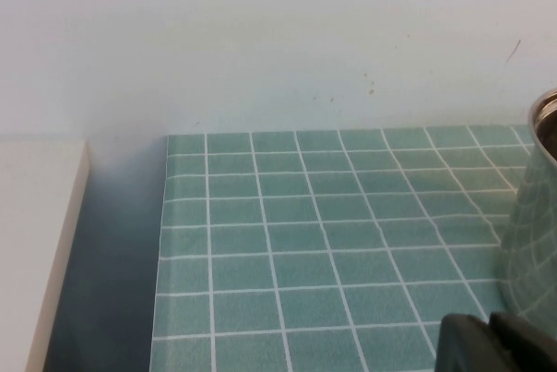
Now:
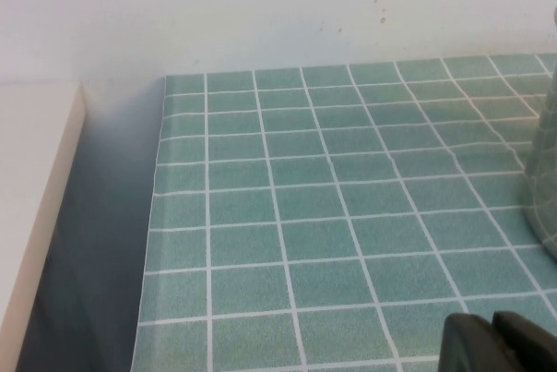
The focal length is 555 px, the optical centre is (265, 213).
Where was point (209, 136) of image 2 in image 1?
[210, 199]
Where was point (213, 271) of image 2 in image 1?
[217, 338]
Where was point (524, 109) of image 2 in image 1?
[500, 181]
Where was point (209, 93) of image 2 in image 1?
[209, 154]
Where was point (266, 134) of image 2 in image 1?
[264, 198]
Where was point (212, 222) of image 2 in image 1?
[215, 288]
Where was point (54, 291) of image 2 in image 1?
hidden
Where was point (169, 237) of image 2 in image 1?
[175, 302]
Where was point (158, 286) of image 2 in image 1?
[165, 352]
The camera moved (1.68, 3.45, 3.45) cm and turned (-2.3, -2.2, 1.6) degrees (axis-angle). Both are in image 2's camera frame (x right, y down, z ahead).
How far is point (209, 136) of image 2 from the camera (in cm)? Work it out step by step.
In image 1: (210, 199)
Lens distortion: small
Corrected for the turn = (210, 199) rotated by (2.3, 2.2, -1.6) degrees = (231, 178)
Disparity in y = 178 - 136 = 42 px
Pixels from centre = 178 - 213 = -35 px
Depth = (focal length × move down - pixels from centre × move ahead) / disparity = (555 × 3.45 - (-35) × 3.45) / 42 = (1914.75 - (-120.75)) / 42 = 2035.5 / 42 = 48.5 cm
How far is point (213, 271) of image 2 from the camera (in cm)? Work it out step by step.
In image 1: (217, 338)
Lens distortion: small
Corrected for the turn = (217, 338) rotated by (2.3, 2.2, -1.6) degrees = (242, 315)
Disparity in y = 315 - 271 = 44 px
Pixels from centre = 315 - 213 = 102 px
Depth = (focal length × move down - pixels from centre × move ahead) / disparity = (555 × 3.45 - 102 × 3.45) / 44 = (1914.75 - 351.9) / 44 = 1562.85 / 44 = 35.5 cm
